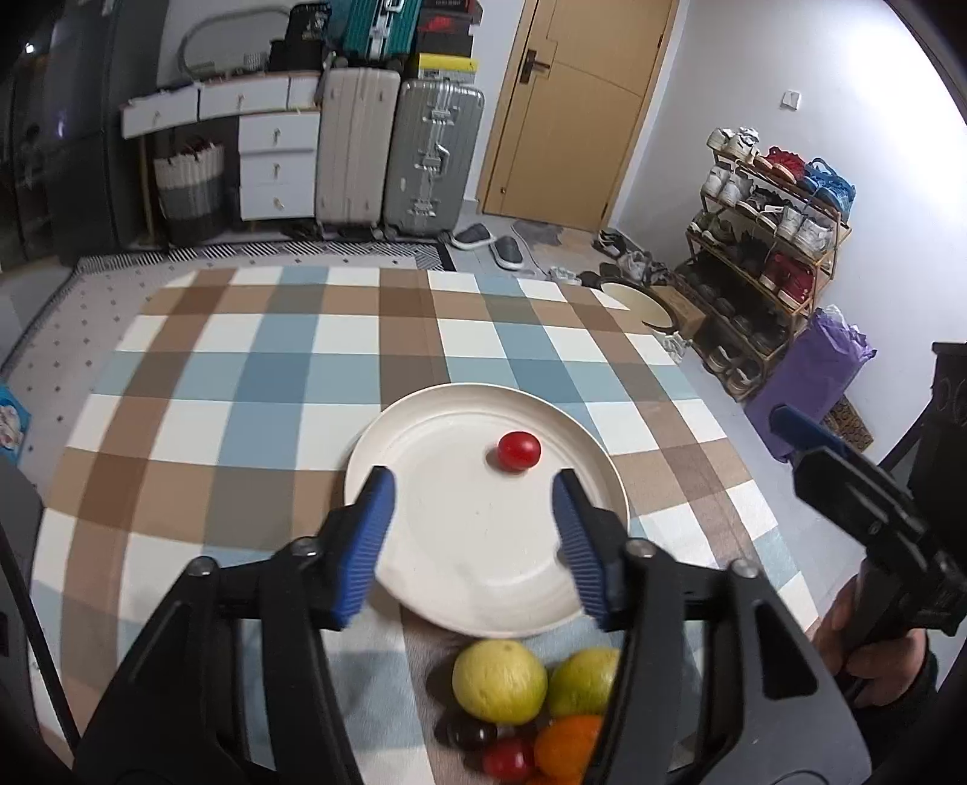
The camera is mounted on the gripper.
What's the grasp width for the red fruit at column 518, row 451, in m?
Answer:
0.032 metres
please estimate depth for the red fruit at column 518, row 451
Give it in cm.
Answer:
26.9 centimetres
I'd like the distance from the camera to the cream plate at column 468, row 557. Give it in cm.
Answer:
22.3 centimetres
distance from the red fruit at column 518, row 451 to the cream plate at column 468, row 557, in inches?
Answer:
3.4 inches
